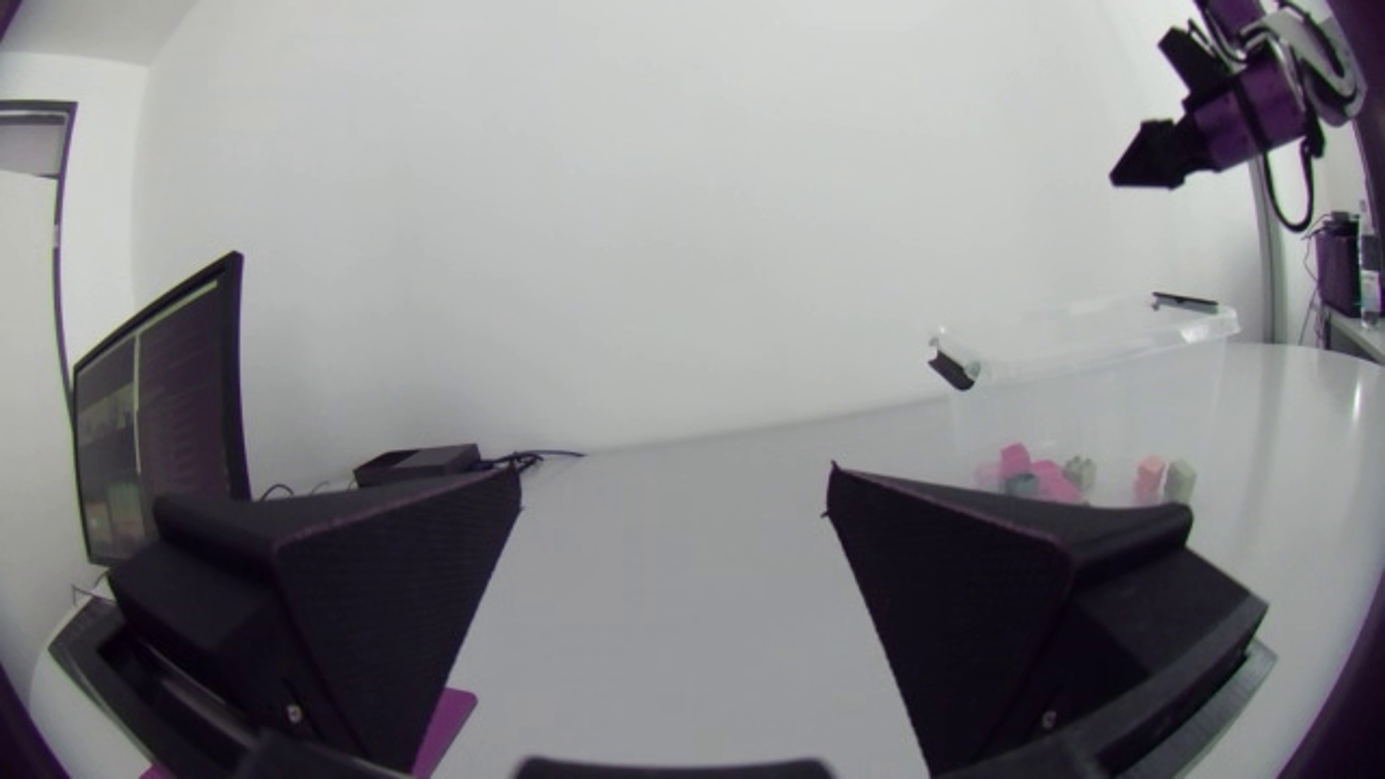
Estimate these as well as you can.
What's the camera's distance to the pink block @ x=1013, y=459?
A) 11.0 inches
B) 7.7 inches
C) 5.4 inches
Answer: A)
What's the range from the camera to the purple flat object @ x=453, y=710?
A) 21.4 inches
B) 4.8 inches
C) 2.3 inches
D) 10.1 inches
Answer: D)
